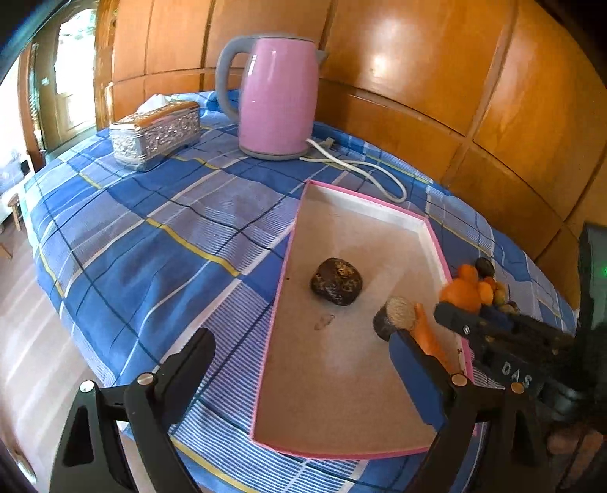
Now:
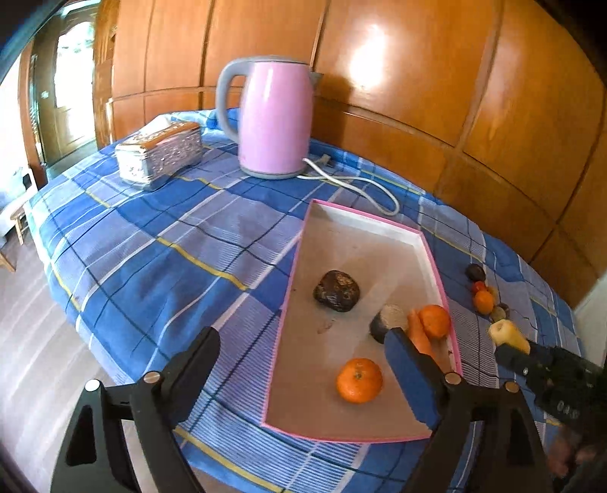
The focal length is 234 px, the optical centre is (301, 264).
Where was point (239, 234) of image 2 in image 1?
[233, 215]
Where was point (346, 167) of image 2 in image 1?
[351, 151]
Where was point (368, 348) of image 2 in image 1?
[371, 347]
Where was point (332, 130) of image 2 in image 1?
[338, 113]
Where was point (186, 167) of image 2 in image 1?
[182, 147]
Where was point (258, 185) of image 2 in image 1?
[258, 165]
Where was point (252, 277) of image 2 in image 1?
[245, 261]
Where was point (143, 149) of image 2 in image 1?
[137, 127]
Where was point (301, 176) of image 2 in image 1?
[303, 157]
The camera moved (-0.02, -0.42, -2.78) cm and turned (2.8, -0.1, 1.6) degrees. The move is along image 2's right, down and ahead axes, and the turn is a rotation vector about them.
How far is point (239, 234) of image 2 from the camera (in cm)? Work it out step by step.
Same point in image 1: (233, 215)
Lens distortion: small
With the camera's turn undone = (233, 215) rotated by (-2.8, 0.1, -1.6) degrees = (233, 229)
Disparity in x = 233 - 239 = -6 px, too small to triangulate
Estimated depth ≈ 30.6 cm
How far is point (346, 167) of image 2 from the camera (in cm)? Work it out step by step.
Same point in image 1: (351, 151)
Lens distortion: too large to triangulate
Estimated depth ≈ 54.8 cm
